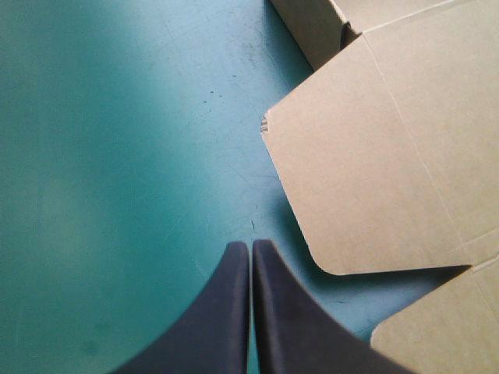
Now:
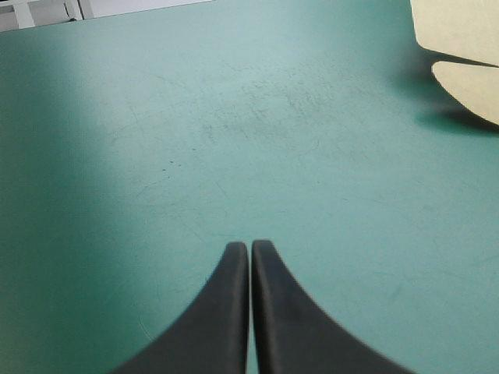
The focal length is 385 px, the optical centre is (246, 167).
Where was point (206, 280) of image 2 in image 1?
[252, 221]
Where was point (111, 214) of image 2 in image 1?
[159, 153]
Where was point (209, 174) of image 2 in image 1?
[251, 107]
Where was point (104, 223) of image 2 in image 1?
[154, 162]
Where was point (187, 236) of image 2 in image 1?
[233, 177]
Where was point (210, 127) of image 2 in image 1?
[250, 46]
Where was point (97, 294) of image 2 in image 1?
[156, 233]
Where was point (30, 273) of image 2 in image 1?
[96, 212]
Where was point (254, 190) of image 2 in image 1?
hidden
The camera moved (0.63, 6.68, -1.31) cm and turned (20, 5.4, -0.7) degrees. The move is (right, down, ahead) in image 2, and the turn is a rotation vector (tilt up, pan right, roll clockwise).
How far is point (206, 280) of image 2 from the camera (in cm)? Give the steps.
Match in image 1: (252, 221)
Lens distortion: small
Corrected for the turn = (252, 221) rotated by (-20, -5.4, 0.7) degrees = (212, 372)
Shift in y = 372 − 280 = 92 px
Pixels from centre = 372 − 167 = 205 px
Depth = (focal length × move down − pixels from centre × move ahead) / shift = (385 × 6.68 − 205 × (-1.31)) / 92 = (2571.8 − (-268.55)) / 92 = 2840.35 / 92 = 30.9 cm
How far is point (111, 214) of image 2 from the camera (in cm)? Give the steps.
Match in image 1: (159, 153)
Lens distortion: small
Corrected for the turn = (159, 153) rotated by (-20, -5.4, 0.7) degrees = (113, 292)
Shift in y = 292 − 214 = 78 px
Pixels from centre = 292 − 167 = 125 px
Depth = (focal length × move down − pixels from centre × move ahead) / shift = (385 × 6.68 − 125 × (-1.31)) / 78 = (2571.8 − (-163.75)) / 78 = 2735.55 / 78 = 35.1 cm
